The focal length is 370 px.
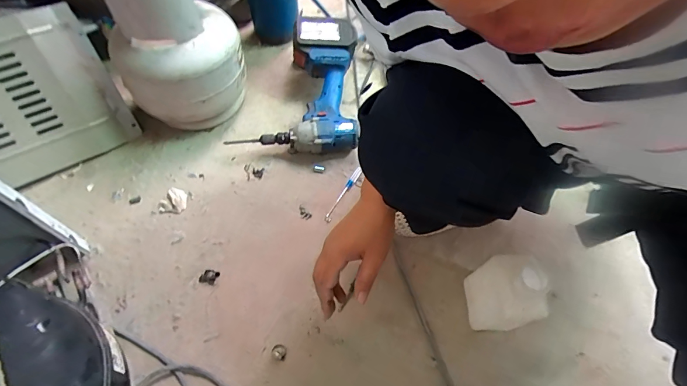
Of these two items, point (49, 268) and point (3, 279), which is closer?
point (3, 279)

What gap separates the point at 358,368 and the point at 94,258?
1.418 ft

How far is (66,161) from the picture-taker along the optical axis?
628 millimetres

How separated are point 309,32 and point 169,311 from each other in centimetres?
53.2

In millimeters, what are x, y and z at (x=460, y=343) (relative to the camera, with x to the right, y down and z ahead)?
(174, 224, 547)

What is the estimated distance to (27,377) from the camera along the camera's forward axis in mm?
317

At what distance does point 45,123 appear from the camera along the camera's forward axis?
1.946 ft

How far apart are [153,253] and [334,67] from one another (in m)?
0.45

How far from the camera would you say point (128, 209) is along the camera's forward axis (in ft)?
2.01

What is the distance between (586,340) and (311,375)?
40.8 centimetres

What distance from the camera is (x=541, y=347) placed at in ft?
1.80

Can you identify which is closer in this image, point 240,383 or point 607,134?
point 607,134

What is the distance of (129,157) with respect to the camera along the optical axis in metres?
0.66

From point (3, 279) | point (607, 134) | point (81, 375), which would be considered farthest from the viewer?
point (3, 279)

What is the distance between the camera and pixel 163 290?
56.0cm

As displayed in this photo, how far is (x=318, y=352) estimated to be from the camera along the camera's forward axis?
1.725 feet

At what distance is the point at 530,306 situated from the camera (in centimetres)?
45.7

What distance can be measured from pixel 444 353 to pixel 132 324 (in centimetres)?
44.9

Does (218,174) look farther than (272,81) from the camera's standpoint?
No

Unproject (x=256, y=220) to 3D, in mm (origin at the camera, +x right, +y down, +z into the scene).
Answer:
(-147, 47, 622)

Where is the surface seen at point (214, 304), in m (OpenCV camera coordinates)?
(-0.194, 0.167, 0.552)

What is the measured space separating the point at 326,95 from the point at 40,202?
0.50 m

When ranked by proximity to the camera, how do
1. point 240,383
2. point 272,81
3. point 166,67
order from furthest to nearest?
point 272,81, point 166,67, point 240,383
